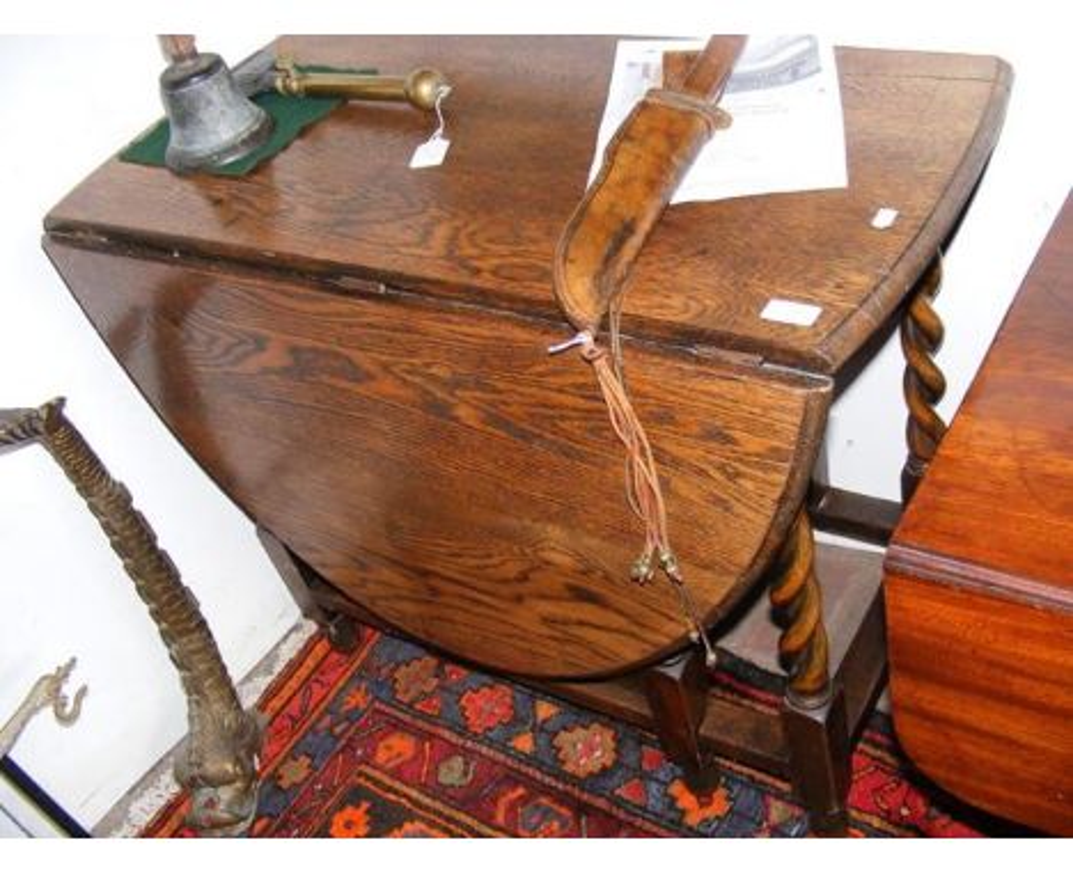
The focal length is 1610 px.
Question: What size is the green felt mat at (276, 143) along its longest edge? A rough figure will do.
Answer: approximately 0.3 m

Question: Which is farther out, the leather sheath at (638, 184) or the green felt mat at (276, 143)?
Answer: the green felt mat

Question: how long the cord tassel at (643, 486) is? A rough figure will do.
Answer: approximately 0.4 m

Question: With the gripper opened to 0.097 m, will the leather sheath at (638, 184) fit between the fingers?
Answer: yes

Question: Estimate the distance between the camera and the brass bell at (207, 111). A rough figure will do.
Answer: approximately 1.9 m

Question: What is the depth value of the cord tassel at (643, 486)? A rough figure will do.
Answer: approximately 1.6 m

